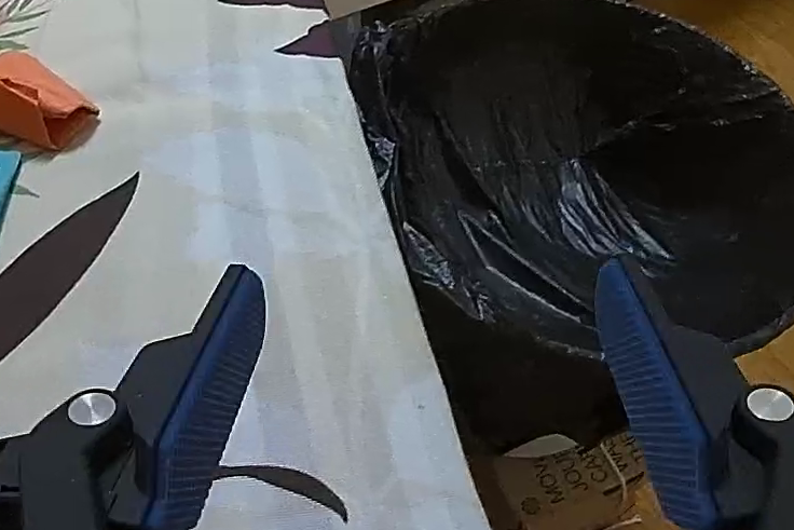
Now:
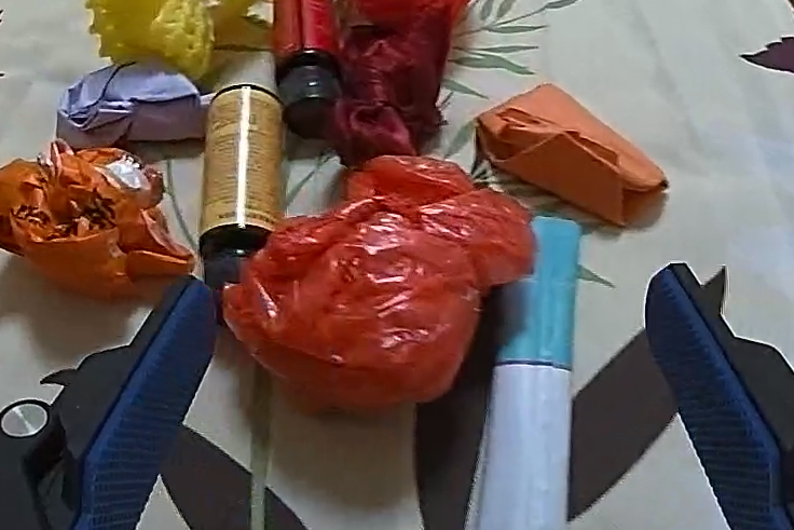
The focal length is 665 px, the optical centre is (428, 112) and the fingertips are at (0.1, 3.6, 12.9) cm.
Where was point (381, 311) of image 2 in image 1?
out of view
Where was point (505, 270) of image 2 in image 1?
out of view
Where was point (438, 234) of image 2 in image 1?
out of view
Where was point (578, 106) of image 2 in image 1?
[36, 63]
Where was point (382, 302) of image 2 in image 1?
out of view
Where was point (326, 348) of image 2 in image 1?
out of view
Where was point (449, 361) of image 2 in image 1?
out of view
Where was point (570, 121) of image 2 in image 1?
[14, 73]
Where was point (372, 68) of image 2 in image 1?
out of view
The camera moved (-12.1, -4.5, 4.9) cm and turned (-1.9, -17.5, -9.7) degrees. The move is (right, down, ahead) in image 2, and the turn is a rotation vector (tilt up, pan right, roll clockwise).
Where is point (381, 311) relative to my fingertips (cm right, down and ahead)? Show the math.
Same point in image 1: out of view, so can't triangulate
Estimated depth ~ 12.9 cm
Right of the camera = (x - centre x) * depth / focal length = (381 - 428) * 12.9 / 665 = -0.9 cm
Down from the camera = (y - centre y) * depth / focal length = (311 - 112) * 12.9 / 665 = 3.9 cm
Offset = (right, down, depth) - fingertips = (-0.9, 3.9, 12.9) - (0.1, 3.6, 12.9) = (-1.0, 0.3, 0.0) cm
Between the fingers? yes
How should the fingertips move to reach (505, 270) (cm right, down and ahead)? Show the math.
Same point in image 1: out of view, so can't triangulate
Estimated depth ~ 15.2 cm
Right of the camera = (x - centre x) * depth / focal length = (505 - 428) * 15.2 / 665 = 1.8 cm
Down from the camera = (y - centre y) * depth / focal length = (270 - 112) * 15.2 / 665 = 3.6 cm
Offset = (right, down, depth) - fingertips = (1.8, 3.6, 15.2) - (0.1, 3.6, 12.9) = (1.7, 0.0, 2.3) cm
Between the fingers? no
